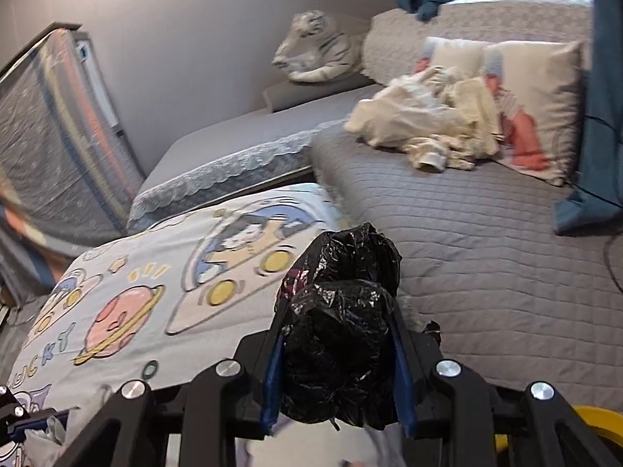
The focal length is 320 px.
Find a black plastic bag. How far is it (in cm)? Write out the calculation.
Position in the image: (340, 288)
Edge pixels: (282, 324), (390, 326)
Size in the image = √((390 − 282)² + (326 − 324)²) = 108 px
True size ≈ 3.5 cm
Distance from the camera = focal length × true size ÷ size in the image = 320 × 3.5 ÷ 108 = 10.4 cm
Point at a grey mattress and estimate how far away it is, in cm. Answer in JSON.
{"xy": [526, 304], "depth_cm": 42.0}
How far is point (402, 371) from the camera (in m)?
0.078
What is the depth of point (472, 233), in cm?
59.9
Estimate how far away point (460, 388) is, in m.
0.066
